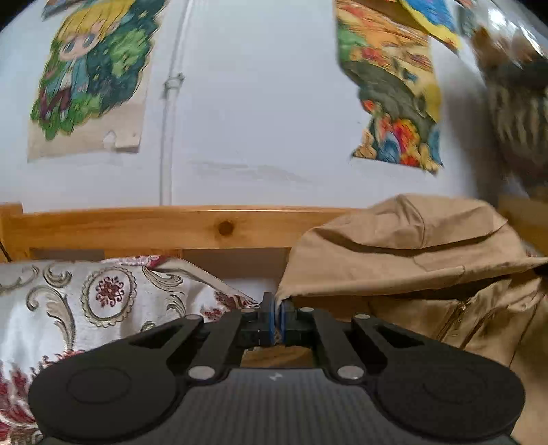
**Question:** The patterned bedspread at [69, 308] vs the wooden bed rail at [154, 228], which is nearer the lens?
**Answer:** the patterned bedspread

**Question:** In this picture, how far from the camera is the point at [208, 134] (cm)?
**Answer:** 36.2 centimeters

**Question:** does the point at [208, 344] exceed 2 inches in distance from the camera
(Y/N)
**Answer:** Y

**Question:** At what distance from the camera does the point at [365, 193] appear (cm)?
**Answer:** 42.6 centimeters

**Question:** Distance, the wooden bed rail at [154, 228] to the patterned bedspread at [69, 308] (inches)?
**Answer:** 6.2 inches

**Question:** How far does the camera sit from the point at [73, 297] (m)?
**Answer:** 0.190 meters

